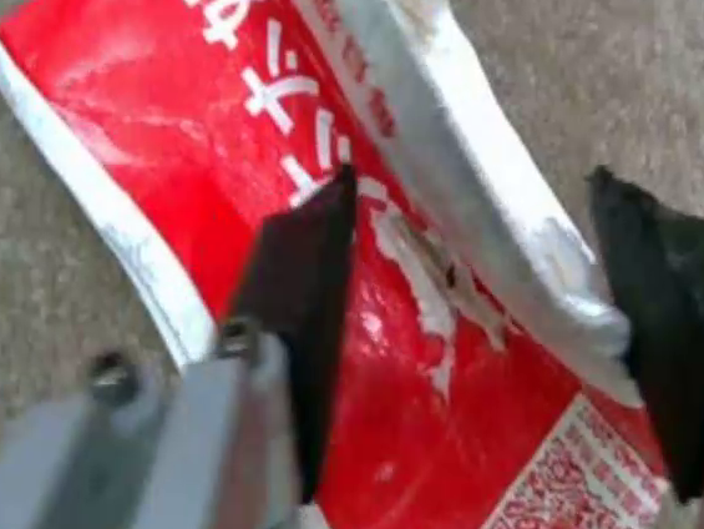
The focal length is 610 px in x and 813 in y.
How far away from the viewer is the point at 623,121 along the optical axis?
162mm

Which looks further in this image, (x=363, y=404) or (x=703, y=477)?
(x=363, y=404)

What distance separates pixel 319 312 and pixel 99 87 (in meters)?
0.07

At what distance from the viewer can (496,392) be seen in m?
0.12

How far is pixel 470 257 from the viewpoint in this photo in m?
0.11

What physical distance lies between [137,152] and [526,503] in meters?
0.10

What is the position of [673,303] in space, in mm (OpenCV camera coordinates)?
(49, 5, 87)

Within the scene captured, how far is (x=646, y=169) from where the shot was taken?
160mm

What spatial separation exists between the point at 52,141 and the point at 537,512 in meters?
0.12

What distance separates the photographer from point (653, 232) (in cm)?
9.6

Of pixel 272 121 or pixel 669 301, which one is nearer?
pixel 669 301

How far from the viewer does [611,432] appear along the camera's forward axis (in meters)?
0.12

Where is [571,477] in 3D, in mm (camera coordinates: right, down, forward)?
(46, 33, 123)

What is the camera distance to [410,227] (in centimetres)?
12.5

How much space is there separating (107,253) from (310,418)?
0.07 metres

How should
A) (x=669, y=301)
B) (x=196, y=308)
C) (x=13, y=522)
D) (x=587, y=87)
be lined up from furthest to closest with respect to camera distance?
(x=587, y=87), (x=196, y=308), (x=669, y=301), (x=13, y=522)

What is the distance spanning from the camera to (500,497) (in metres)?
0.12

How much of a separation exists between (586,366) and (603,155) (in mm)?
67

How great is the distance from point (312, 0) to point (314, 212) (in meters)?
0.03

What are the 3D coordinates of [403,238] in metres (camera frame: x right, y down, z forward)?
(0.011, -0.004, 0.125)

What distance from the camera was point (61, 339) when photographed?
139 mm

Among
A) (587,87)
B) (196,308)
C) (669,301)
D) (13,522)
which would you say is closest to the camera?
(13,522)

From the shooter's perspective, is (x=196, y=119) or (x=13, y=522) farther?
(x=196, y=119)
